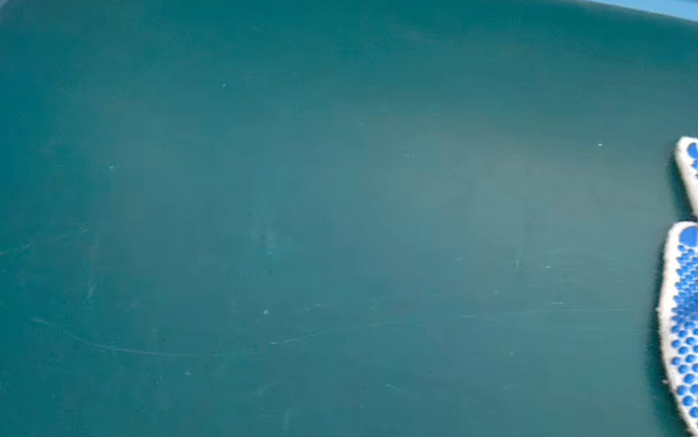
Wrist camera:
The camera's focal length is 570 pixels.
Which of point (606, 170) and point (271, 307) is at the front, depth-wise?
point (271, 307)
